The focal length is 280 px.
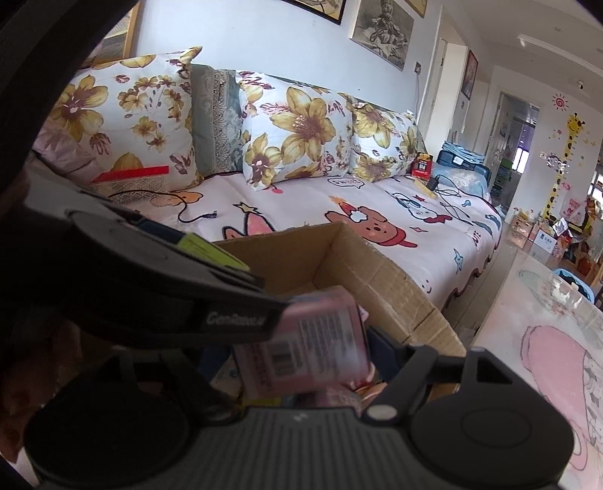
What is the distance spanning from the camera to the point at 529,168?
2.650m

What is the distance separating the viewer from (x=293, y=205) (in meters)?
0.746

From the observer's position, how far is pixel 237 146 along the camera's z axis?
836 mm

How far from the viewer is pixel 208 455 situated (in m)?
0.042

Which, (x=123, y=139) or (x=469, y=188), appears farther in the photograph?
(x=469, y=188)

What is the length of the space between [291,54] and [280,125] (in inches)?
19.49

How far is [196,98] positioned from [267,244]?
0.695m

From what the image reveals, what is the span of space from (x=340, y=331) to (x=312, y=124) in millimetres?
822

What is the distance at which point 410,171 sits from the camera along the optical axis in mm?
1511

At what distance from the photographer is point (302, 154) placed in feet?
2.644

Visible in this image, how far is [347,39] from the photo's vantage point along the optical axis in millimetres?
1009

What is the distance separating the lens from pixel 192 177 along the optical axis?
663 millimetres

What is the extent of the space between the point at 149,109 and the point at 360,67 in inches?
45.50

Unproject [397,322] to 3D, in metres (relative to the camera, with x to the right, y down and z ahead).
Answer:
(0.097, 0.058, 0.269)

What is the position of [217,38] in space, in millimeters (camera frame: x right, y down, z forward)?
(-284, -773, 695)

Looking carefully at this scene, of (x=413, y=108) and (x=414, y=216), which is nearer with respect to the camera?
(x=414, y=216)

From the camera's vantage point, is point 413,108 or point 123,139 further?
point 413,108

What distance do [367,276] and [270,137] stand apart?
0.601 meters

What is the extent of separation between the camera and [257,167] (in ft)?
2.497

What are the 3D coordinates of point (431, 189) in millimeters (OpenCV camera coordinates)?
(668, -384, 1289)

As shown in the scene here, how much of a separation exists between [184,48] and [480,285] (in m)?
1.857

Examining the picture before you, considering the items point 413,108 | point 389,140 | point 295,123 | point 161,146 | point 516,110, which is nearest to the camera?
point 161,146

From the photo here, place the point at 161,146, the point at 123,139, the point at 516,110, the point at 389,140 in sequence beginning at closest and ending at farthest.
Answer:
1. the point at 123,139
2. the point at 161,146
3. the point at 389,140
4. the point at 516,110
